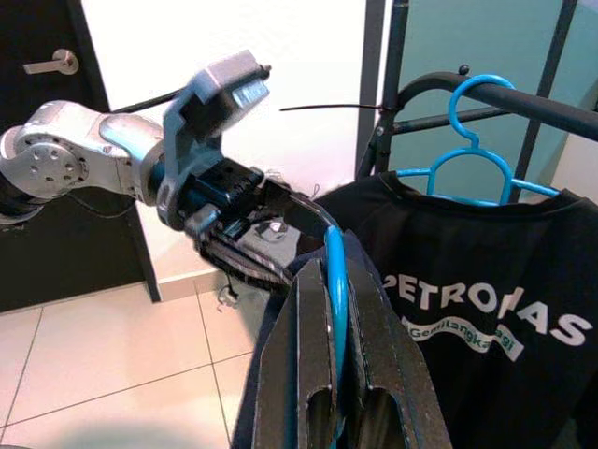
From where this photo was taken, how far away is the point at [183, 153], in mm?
234 millimetres
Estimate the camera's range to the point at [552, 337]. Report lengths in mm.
354 millimetres
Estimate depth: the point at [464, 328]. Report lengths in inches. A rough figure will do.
16 inches
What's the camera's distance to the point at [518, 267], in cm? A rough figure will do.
35 centimetres
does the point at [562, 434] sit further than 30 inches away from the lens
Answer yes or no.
no
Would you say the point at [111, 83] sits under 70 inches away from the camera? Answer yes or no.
yes
